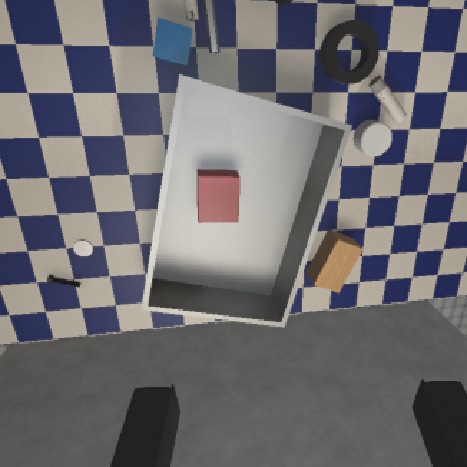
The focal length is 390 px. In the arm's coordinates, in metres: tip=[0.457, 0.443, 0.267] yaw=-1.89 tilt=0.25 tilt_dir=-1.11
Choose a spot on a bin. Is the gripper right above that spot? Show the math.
Bin: pixel (271, 205)
Spot straight below the gripper: (226, 194)
Error right in the image ~ 0.051 m
Error up in the image ~ -0.024 m
Image right, in the arm's axes = (cos(yaw), sin(yaw)) = (cos(-1.89), sin(-1.89)) = (-0.314, -0.949)
Image up, in the arm's axes = (-sin(yaw), cos(yaw)) = (0.949, -0.314)
Move = error right * image right + error up * image up = 0.051 * (-0.314, -0.949) + (-0.024) * (0.949, -0.314) = (-0.039, -0.041) m
Goal = tip + move = (0.457, 0.443) + (-0.039, -0.041) = (0.418, 0.402) m
Length of the move = sqrt((-0.039)**2 + (-0.041)**2) = 0.057 m
Lined up (within 0.02 m)? 0.057 >= 0.02, so no
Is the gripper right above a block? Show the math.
Block: pixel (218, 196)
Spot straight below the gripper: (226, 194)
Error right in the image ~ -0.008 m
Error up in the image ~ -0.002 m
Image right, in the arm's axes = (cos(yaw), sin(yaw)) = (cos(-1.89), sin(-1.89)) = (-0.314, -0.949)
Image up, in the arm's axes = (-sin(yaw), cos(yaw)) = (0.949, -0.314)
Move = error right * image right + error up * image up = -0.008 * (-0.314, -0.949) + (-0.002) * (0.949, -0.314) = (0.001, 0.008) m
Goal = tip + move = (0.457, 0.443) + (0.001, 0.008) = (0.458, 0.451) m
Length of the move = sqrt(0.001**2 + 0.008**2) = 0.008 m
Lined up (within 0.02 m)? 0.008 < 0.02, so yes
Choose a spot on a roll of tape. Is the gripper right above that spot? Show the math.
Roll of tape: pixel (366, 46)
Spot straight below the gripper: (226, 194)
Error right in the image ~ 0.142 m
Error up in the image ~ 0.129 m
Image right, in the arm's axes = (cos(yaw), sin(yaw)) = (cos(-1.89), sin(-1.89)) = (-0.314, -0.949)
Image up, in the arm's axes = (-sin(yaw), cos(yaw)) = (0.949, -0.314)
Move = error right * image right + error up * image up = 0.142 * (-0.314, -0.949) + 0.129 * (0.949, -0.314) = (0.078, -0.175) m
Goal = tip + move = (0.457, 0.443) + (0.078, -0.175) = (0.535, 0.268) m
Length of the move = sqrt(0.078**2 + (-0.175)**2) = 0.192 m
Lined up (within 0.02 m)? 0.192 >= 0.02, so no
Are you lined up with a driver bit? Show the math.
Driver bit: pixel (211, 26)
Spot straight below the gripper: (226, 194)
Error right in the image ~ -0.002 m
Error up in the image ~ 0.145 m
Image right, in the arm's axes = (cos(yaw), sin(yaw)) = (cos(-1.89), sin(-1.89)) = (-0.314, -0.949)
Image up, in the arm's axes = (-sin(yaw), cos(yaw)) = (0.949, -0.314)
Move = error right * image right + error up * image up = -0.002 * (-0.314, -0.949) + 0.145 * (0.949, -0.314) = (0.138, -0.044) m
Goal = tip + move = (0.457, 0.443) + (0.138, -0.044) = (0.595, 0.399) m
Length of the move = sqrt(0.138**2 + (-0.044)**2) = 0.145 m
Lined up (within 0.02 m)? 0.145 >= 0.02, so no
